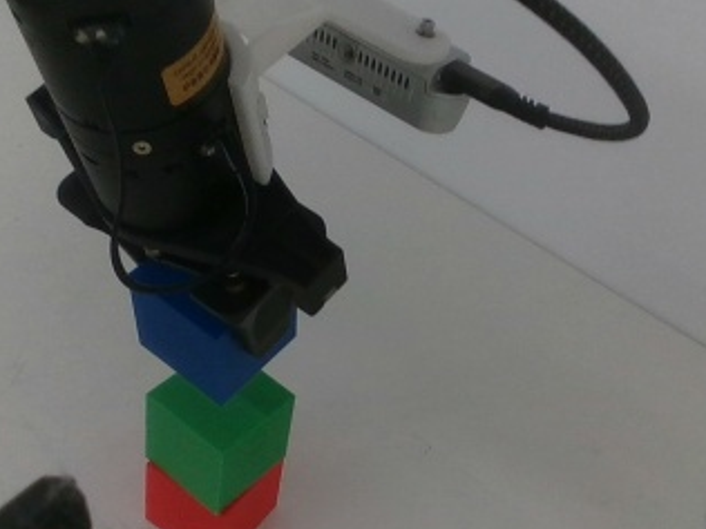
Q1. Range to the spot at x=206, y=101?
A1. It's roughly 30.3 centimeters from the lens.

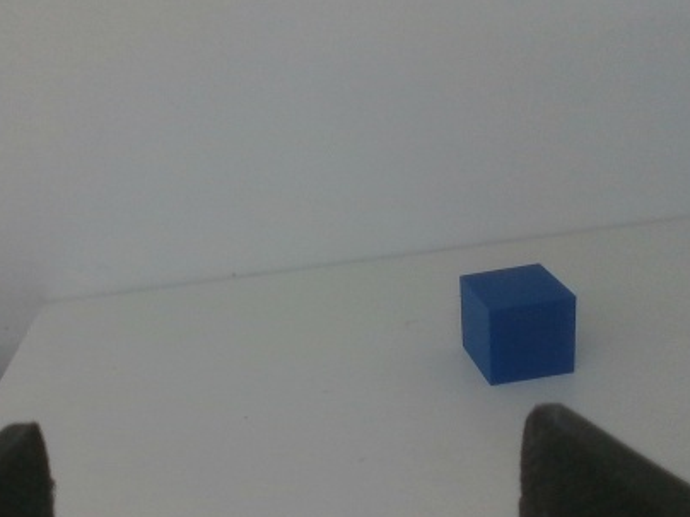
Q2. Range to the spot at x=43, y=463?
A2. It's roughly 11.2 centimeters from the lens.

